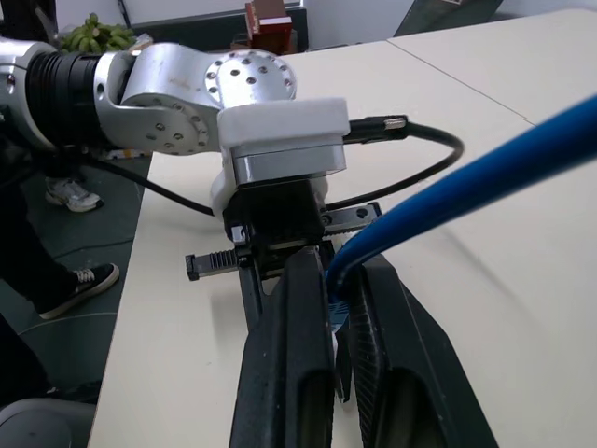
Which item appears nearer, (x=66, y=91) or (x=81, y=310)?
(x=66, y=91)

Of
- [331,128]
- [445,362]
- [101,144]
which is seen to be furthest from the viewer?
[101,144]

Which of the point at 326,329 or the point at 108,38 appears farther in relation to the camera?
the point at 108,38

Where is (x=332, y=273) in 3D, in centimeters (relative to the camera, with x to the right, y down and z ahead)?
(0.8, 1.1, 8.0)

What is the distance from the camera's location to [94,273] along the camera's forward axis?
123.7cm

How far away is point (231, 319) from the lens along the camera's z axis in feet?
0.710

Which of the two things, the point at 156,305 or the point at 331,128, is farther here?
the point at 156,305

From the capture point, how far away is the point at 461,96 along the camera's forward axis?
16.71 inches

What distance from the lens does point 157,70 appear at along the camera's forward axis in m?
0.195

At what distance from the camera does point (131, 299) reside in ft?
0.788

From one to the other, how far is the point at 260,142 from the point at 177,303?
0.143 m

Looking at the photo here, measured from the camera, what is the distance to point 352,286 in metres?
0.079

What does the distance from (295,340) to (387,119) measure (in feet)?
0.440

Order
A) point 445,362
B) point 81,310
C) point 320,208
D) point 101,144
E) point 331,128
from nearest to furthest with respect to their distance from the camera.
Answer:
point 445,362 < point 331,128 < point 320,208 < point 101,144 < point 81,310

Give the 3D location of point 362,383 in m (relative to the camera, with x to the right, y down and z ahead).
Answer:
(0.013, 0.030, 0.069)

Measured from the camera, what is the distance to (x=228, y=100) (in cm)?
19.1

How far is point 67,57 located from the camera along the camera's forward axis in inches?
8.42

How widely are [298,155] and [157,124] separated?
115mm

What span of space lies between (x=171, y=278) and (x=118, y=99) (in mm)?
117

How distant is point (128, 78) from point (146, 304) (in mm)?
137

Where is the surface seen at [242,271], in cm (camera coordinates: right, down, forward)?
(-2.4, 2.3, 17.6)

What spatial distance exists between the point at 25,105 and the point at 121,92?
5.9 cm

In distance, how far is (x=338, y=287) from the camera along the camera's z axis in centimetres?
8.1
